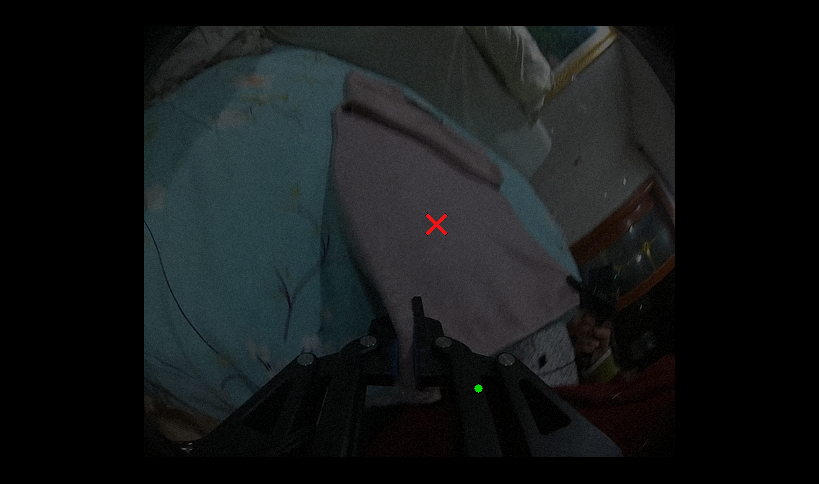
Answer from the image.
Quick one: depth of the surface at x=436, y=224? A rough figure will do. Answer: 0.24 m
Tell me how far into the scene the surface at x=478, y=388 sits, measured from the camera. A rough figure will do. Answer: 0.05 m
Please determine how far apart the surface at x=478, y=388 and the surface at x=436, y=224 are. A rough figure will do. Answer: 0.20 m
